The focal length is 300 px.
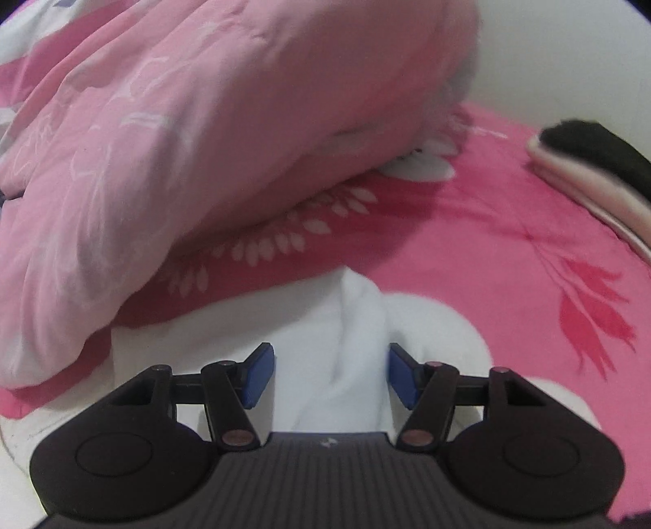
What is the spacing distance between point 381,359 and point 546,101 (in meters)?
1.261

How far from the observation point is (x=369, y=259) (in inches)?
8.08

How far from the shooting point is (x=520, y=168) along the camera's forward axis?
305 millimetres

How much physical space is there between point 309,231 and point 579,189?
1.087 ft

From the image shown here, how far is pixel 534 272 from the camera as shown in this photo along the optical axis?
0.626 feet

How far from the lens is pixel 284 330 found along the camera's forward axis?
6.42 inches

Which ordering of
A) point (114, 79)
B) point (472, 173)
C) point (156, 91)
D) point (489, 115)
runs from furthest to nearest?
point (489, 115) → point (472, 173) → point (114, 79) → point (156, 91)

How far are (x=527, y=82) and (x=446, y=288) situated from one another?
118.8cm

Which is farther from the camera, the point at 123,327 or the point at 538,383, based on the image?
the point at 123,327

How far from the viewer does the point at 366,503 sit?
4.1cm

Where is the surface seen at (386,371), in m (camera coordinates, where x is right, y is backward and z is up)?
(0.027, -0.135, -0.044)

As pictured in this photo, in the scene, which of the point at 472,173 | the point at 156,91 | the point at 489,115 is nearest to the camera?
the point at 156,91

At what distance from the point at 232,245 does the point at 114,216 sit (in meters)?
0.121

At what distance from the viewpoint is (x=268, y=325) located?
16.6cm

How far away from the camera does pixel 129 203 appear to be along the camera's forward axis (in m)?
0.095

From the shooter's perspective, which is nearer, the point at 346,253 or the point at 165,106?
the point at 165,106

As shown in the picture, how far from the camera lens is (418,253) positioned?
0.209 meters

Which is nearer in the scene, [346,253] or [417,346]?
[417,346]

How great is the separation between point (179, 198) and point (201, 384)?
0.241 feet

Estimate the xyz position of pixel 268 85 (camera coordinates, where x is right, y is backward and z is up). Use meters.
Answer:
(-0.024, -0.101, 0.076)

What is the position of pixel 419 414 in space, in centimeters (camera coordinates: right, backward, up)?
(2.4, -7.2, -3.6)

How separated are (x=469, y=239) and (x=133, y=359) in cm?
24.8

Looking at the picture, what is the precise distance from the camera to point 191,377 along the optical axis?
3.78 inches
